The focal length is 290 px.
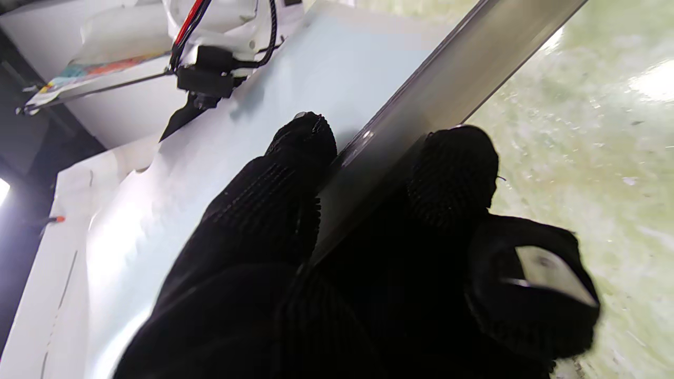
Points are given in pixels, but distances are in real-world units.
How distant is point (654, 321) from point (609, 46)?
160 millimetres

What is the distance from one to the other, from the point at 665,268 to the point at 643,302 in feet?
0.101

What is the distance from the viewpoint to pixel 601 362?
0.209 meters

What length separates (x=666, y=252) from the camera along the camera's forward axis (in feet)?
0.493

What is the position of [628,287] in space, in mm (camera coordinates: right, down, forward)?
(182, 62, 175)

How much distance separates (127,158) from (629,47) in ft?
4.092

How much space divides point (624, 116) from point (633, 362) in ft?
0.533

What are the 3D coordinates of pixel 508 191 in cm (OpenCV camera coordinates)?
(15.4, 0.3, 25.4)

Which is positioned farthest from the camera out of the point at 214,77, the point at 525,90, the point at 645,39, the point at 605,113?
the point at 214,77

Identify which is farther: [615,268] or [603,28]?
[615,268]

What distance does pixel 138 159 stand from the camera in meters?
1.014

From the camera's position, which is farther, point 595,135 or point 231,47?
point 231,47

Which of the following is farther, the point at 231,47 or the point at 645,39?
the point at 231,47

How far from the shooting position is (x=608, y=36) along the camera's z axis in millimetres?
148

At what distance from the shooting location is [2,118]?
2.111 metres

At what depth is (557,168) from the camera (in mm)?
201

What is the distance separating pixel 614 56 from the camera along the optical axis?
0.487 feet

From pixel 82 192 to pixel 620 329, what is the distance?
1.328 metres

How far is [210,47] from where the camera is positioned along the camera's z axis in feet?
0.859

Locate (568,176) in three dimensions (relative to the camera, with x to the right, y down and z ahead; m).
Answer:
(0.159, -0.008, 0.193)

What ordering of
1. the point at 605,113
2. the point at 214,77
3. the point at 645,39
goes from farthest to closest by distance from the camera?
the point at 214,77 → the point at 605,113 → the point at 645,39

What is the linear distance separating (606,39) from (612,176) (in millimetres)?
76

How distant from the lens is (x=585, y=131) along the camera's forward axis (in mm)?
174
